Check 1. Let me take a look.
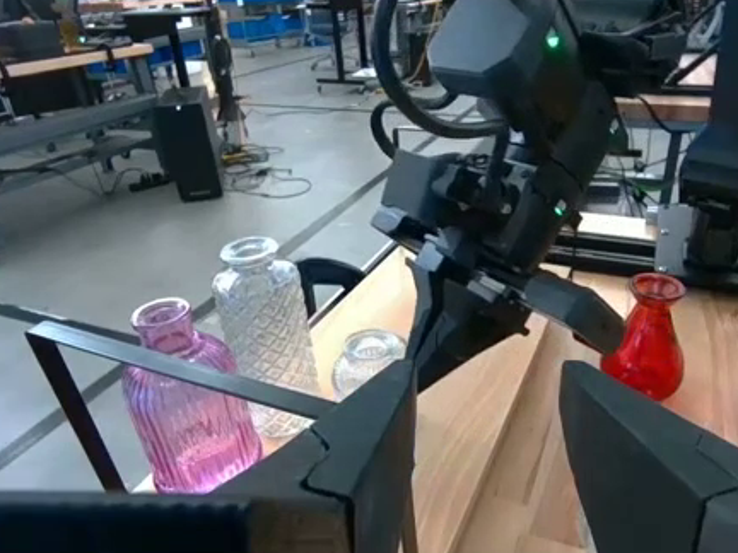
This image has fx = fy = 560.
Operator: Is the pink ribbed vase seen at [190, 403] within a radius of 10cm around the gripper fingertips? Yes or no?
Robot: No
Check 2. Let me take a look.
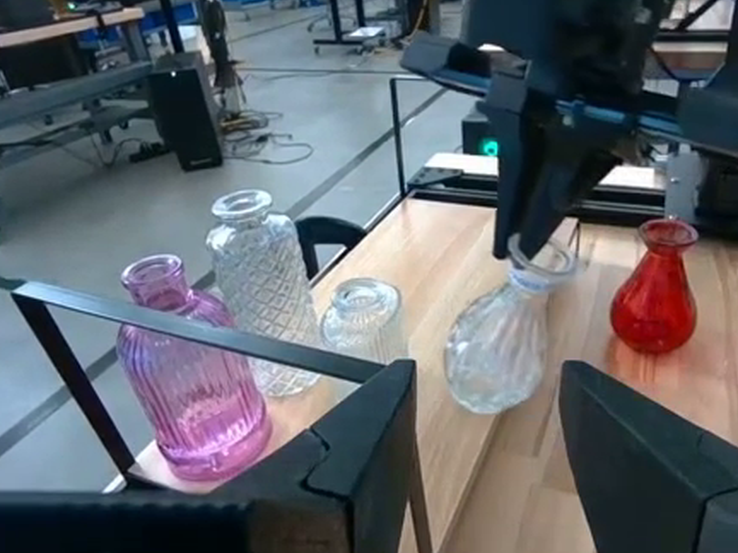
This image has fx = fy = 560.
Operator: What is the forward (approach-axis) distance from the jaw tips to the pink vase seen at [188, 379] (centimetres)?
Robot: 16.3
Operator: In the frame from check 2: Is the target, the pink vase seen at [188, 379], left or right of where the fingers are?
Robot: left
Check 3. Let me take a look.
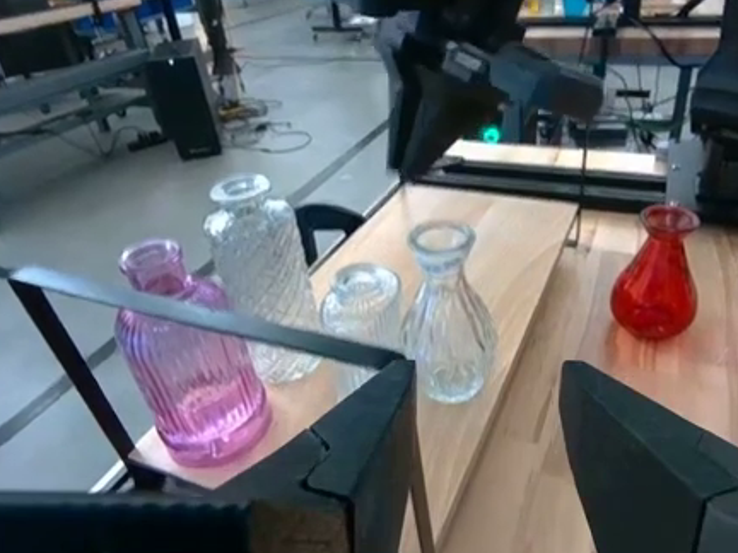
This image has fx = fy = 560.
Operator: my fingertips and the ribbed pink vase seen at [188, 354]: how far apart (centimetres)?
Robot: 23.6
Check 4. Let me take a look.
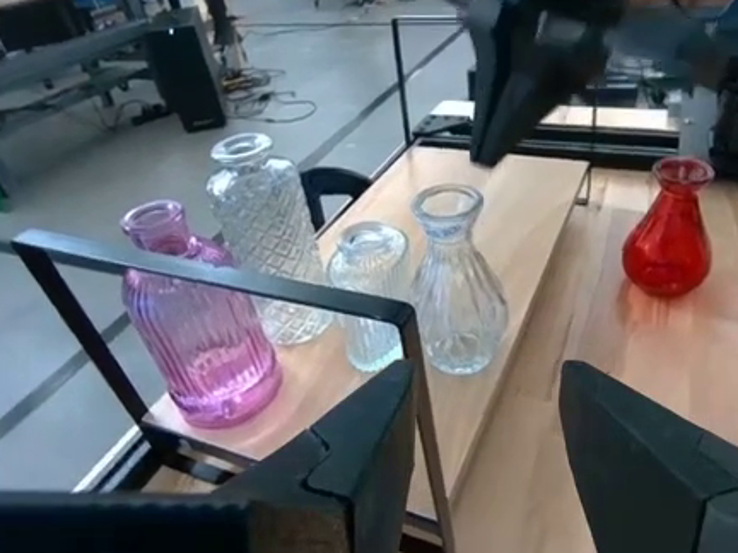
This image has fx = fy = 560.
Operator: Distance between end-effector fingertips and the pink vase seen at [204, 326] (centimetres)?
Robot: 23.0
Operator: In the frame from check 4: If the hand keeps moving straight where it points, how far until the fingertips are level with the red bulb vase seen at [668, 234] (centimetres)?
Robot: 32.0
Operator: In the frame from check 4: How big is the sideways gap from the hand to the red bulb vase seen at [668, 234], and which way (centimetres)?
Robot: 16.1 to the right
